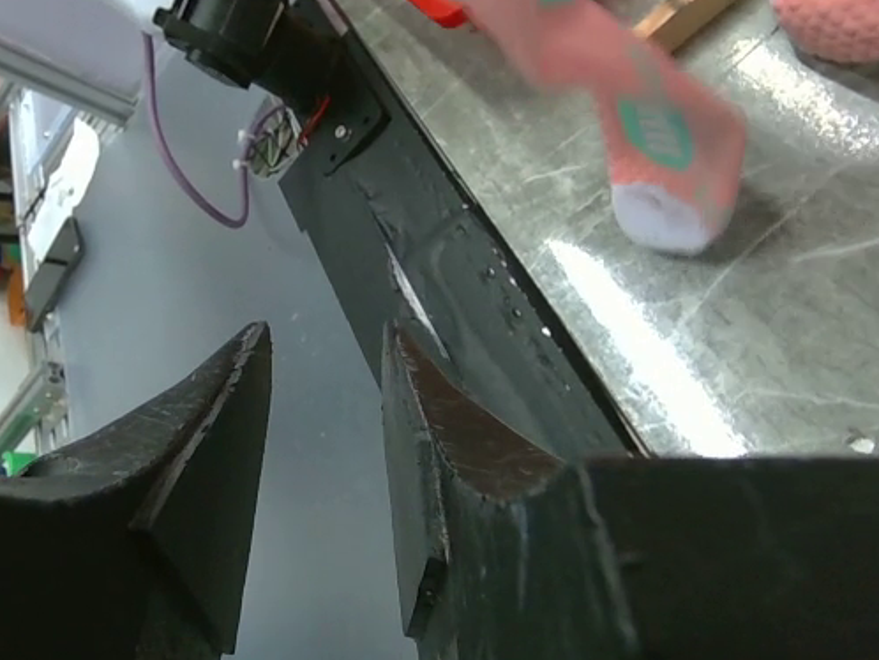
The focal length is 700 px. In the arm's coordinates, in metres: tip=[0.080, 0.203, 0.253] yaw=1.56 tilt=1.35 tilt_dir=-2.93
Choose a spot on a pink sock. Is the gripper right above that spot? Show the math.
Pink sock: pixel (602, 80)
Going straight down, the gripper lands at: (727, 436)
Offset right in the picture ≈ 0.017 m (measured parallel to the ground, though from here the point appears left of the landing spot)
Offset up in the picture ≈ 0.122 m
Picture right, in the arm's axes = (cos(yaw), sin(yaw)) = (cos(1.56), sin(1.56)) = (0.011, 1.000)
Picture up, in the arm's axes = (-sin(yaw), cos(yaw)) = (-1.000, 0.011)
Move = offset right × picture right + offset up × picture up = 0.017 × (0.011, 1.000) + 0.122 × (-1.000, 0.011) = (-0.122, 0.018) m
New position = tip + move = (0.080, 0.203) + (-0.122, 0.018) = (-0.042, 0.221) m
Distance to move = √((-0.122)² + 0.018²) = 0.123 m
Lined up (within 0.02 m)? 0.123 ≥ 0.02, so no
